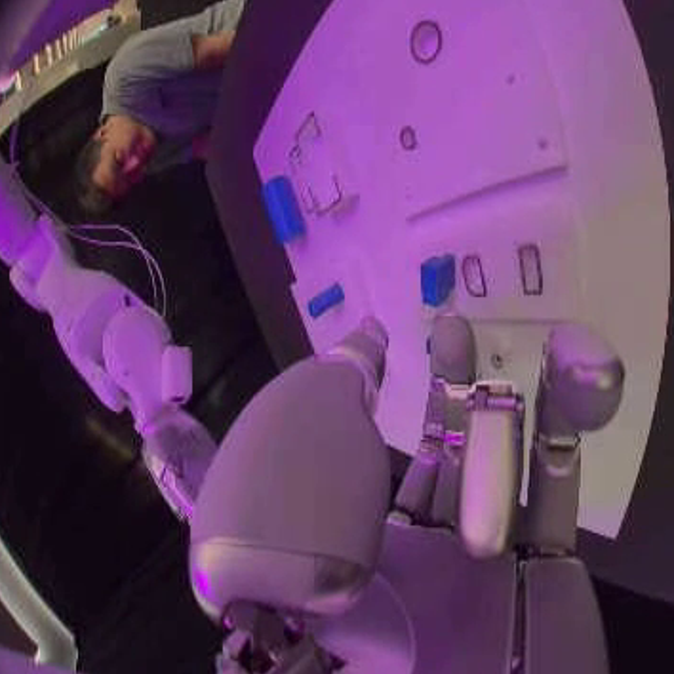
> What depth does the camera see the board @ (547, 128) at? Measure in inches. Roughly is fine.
Roughly 3 inches
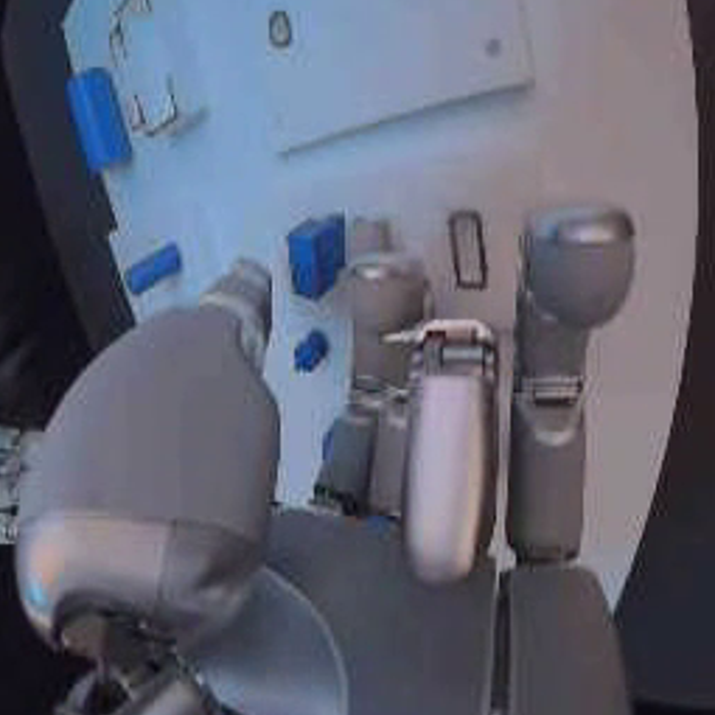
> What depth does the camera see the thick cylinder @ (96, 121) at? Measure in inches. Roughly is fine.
Roughly 8 inches
